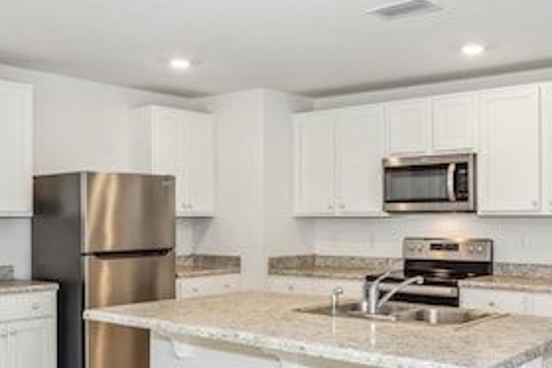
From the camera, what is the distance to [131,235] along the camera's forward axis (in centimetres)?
496

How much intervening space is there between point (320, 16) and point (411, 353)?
6.87 ft

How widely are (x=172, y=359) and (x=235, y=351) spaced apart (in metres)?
0.44

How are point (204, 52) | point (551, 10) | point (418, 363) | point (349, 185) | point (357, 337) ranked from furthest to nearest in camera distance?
point (349, 185) → point (204, 52) → point (551, 10) → point (357, 337) → point (418, 363)

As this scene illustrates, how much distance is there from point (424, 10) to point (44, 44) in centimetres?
234

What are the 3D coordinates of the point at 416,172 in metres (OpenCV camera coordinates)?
(1.06, -0.09, 5.17)

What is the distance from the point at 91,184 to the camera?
4746mm

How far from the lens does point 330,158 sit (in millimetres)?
5781

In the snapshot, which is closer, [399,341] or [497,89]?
[399,341]

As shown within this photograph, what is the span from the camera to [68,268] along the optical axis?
189 inches

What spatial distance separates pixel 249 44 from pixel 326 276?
196cm

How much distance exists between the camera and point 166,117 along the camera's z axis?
574 centimetres

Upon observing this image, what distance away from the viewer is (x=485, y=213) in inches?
192

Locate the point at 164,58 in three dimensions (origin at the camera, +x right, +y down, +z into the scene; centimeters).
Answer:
(-73, -83, 475)

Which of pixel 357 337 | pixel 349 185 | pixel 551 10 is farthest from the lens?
pixel 349 185

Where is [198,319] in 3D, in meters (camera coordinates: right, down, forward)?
(-0.32, 0.57, 2.93)

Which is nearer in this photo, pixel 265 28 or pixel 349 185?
pixel 265 28

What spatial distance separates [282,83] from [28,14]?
223cm

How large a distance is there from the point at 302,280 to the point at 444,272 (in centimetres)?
112

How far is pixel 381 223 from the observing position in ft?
19.1

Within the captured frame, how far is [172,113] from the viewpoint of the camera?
5.78 metres

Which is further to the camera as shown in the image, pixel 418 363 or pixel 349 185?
pixel 349 185

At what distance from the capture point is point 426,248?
212 inches
